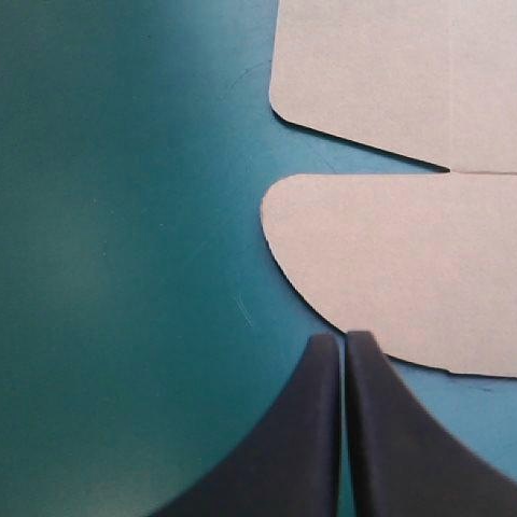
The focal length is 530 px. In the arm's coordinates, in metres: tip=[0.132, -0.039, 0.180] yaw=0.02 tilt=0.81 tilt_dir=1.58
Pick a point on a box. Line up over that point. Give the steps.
Box: pixel (480, 270)
Spot straight below the gripper: (342, 426)
Gap right in the image ≈ 0.067 m
Gap up in the image ≈ 0.067 m
Image right, in the arm's axes = (cos(yaw), sin(yaw)) = (cos(0.02), sin(0.02)) = (1.000, 0.020)
Image up, in the arm's axes = (-sin(yaw), cos(yaw)) = (-0.020, 1.000)
Move = gap right * image right + gap up * image up = 0.067 * (1.000, 0.020) + 0.067 * (-0.020, 1.000) = (0.066, 0.068) m
Target = tip + move = (0.132, -0.039) + (0.066, 0.068) = (0.198, 0.029) m
Distance to move = sqrt(0.066^2 + 0.068^2) = 0.095 m
Lined up to begin with (within 0.02 m)? 0.095 >= 0.02, so no
